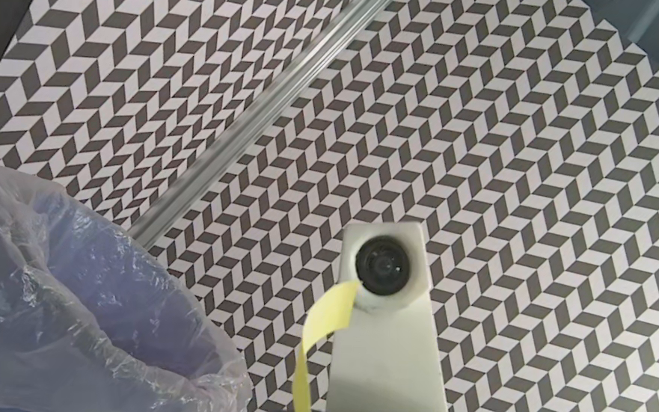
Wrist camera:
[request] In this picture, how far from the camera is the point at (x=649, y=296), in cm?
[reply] ~73.5 cm.
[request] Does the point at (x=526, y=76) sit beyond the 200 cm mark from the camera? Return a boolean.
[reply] False
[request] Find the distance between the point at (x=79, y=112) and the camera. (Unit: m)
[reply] ~0.560 m.
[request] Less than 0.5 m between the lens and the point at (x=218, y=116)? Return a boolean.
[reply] False
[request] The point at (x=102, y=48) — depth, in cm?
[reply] ~52.8 cm.
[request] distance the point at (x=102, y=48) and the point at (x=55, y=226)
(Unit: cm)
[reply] ~18.7 cm.
